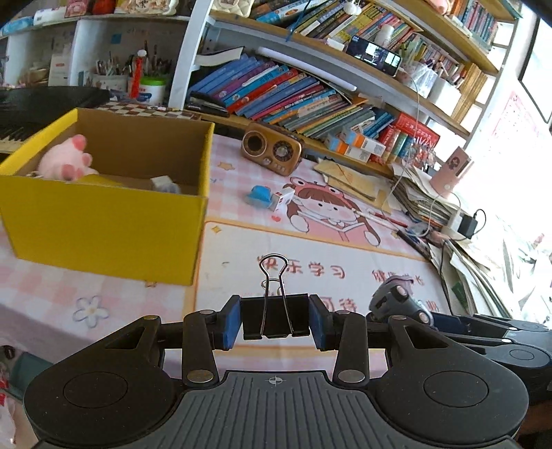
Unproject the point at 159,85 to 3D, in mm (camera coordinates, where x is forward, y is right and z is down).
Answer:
(596, -340, -445)

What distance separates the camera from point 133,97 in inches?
21.80

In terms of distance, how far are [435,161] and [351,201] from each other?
0.508 meters

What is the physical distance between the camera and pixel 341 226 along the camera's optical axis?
491mm

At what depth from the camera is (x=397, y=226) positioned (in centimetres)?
59.3

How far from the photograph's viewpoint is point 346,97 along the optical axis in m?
0.718

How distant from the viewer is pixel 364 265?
0.418m

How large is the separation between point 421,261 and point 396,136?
1.810 feet

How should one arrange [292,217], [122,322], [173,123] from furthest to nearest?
[292,217] > [173,123] > [122,322]

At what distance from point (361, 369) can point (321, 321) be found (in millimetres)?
40

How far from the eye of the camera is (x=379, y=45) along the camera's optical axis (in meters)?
0.525

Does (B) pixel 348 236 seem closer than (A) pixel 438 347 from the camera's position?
No

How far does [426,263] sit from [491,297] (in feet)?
0.613

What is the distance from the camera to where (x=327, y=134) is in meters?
0.756

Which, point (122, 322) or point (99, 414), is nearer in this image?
point (99, 414)

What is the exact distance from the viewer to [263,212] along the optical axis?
431 mm

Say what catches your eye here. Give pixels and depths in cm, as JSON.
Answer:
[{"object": "yellow cardboard box", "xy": [103, 225], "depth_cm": 19.4}, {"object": "pink-matted desk", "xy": [345, 255], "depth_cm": 42.1}, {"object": "black binder clip", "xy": [275, 316], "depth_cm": 13.0}]

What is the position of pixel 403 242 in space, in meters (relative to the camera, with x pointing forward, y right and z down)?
(0.538, 0.288, 0.008)
